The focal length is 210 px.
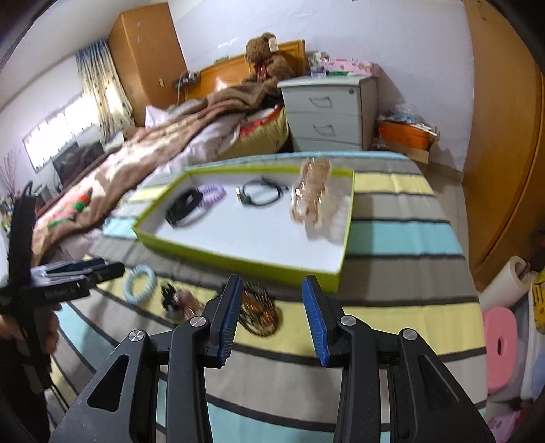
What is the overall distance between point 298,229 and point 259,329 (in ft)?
0.378

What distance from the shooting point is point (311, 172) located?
0.216m

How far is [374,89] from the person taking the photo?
2.761ft

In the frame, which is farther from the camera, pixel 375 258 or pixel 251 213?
pixel 251 213

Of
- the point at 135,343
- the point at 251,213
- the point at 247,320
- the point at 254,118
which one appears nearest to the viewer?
the point at 135,343

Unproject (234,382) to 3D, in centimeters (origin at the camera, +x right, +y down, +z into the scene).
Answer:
(-2.8, 11.8, 12.8)

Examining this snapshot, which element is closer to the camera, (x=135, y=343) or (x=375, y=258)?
(x=135, y=343)

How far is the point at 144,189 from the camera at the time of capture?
420mm

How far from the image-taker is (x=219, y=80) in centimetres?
146.8

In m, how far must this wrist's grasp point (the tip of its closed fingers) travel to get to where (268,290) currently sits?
0.058

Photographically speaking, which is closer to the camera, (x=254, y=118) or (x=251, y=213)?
(x=251, y=213)

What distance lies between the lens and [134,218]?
334 mm

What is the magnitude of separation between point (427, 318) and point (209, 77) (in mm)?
2118

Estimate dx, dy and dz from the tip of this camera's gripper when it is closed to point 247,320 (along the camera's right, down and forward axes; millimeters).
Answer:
(-21, 40, 34)

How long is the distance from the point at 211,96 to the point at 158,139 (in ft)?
1.369

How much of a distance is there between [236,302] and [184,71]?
249.8 cm

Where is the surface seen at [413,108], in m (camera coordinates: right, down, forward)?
(0.816, -0.686, 0.845)

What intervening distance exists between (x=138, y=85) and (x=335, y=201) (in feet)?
7.730

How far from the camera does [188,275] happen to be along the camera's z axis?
0.702 ft

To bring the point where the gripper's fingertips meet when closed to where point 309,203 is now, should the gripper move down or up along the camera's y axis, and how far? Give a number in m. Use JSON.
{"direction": "up", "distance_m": 0.060}

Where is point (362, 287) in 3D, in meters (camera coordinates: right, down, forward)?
(0.079, 0.051, 0.164)

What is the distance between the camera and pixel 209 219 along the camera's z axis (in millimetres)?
272

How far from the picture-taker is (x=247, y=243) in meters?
0.229

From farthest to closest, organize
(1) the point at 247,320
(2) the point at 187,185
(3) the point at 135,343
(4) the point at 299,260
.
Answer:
(2) the point at 187,185 > (4) the point at 299,260 > (1) the point at 247,320 > (3) the point at 135,343

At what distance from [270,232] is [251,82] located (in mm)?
1181

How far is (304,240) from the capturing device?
0.216 m

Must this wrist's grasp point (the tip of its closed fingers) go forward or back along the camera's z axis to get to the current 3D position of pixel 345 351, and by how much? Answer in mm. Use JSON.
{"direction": "back", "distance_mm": 65}
